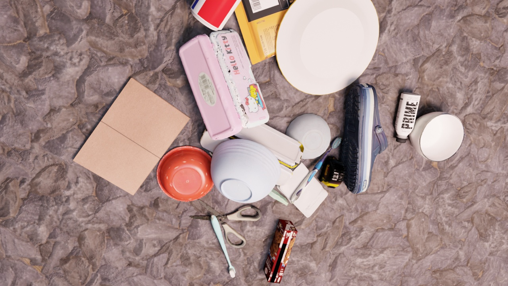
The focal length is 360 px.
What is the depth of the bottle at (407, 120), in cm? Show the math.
Endpoints: (410, 92), (400, 142)
Physical size ≈ 11.9 cm
Size in the image = √((410 − 400)² + (142 − 92)²) = 51 px
Distance = focal length × physical size / size in the image = 360 × 11.9 / 51 = 84.0 cm
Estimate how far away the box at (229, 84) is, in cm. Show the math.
Endpoints: (204, 34), (239, 132)
Physical size ≈ 20.7 cm
Size in the image = √((239 − 204)² + (132 − 34)²) = 104 px
Distance = focal length × physical size / size in the image = 360 × 20.7 / 104 = 71.7 cm
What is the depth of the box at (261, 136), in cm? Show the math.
Endpoints: (204, 130), (291, 173)
Physical size ≈ 21.0 cm
Size in the image = √((291 − 204)² + (173 − 130)²) = 97 px
Distance = focal length × physical size / size in the image = 360 × 21.0 / 97 = 77.9 cm
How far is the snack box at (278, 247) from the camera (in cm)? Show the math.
Endpoints: (289, 220), (270, 282)
Physical size ≈ 15.5 cm
Size in the image = √((289 − 270)² + (282 − 220)²) = 65 px
Distance = focal length × physical size / size in the image = 360 × 15.5 / 65 = 85.8 cm
